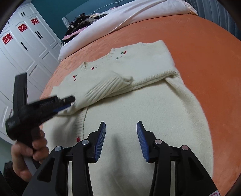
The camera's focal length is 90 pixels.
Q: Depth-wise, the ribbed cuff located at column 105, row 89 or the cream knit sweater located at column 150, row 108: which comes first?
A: the cream knit sweater
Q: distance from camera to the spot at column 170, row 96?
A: ~0.144 metres
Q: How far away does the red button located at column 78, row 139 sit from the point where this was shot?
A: ~0.176 metres
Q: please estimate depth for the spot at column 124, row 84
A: ~0.189 metres
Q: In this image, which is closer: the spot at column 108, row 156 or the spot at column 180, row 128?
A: the spot at column 180, row 128
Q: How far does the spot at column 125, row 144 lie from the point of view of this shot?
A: ~0.135 metres
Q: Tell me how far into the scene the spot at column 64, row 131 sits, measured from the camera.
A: ~0.207 metres
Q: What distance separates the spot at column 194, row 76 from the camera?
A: ~0.155 metres
